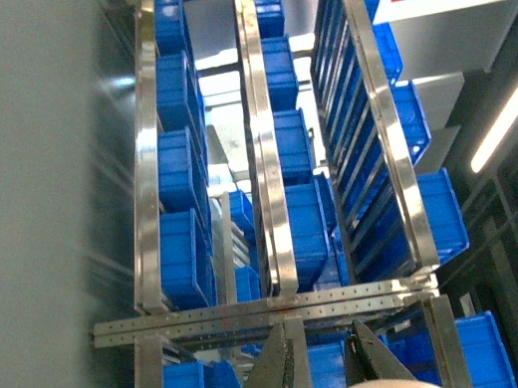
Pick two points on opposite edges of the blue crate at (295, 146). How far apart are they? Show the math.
Real size ≈ 14.3 cm
Edge pixels: (277, 150), (309, 144)
Size in pixels = √((309 − 277)² + (150 − 144)²) = 33 px
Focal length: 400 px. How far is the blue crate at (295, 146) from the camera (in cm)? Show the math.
Distance from the camera = focal length × real size / size in pixels = 400 × 14.3 / 33 = 173.3 cm
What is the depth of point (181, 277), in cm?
162.8
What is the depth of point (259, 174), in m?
1.676
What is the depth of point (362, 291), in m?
1.624
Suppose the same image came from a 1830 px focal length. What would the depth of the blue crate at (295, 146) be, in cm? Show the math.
Distance from the camera = focal length × real size / size in pixels = 1830 × 14.3 / 33 = 793.0 cm
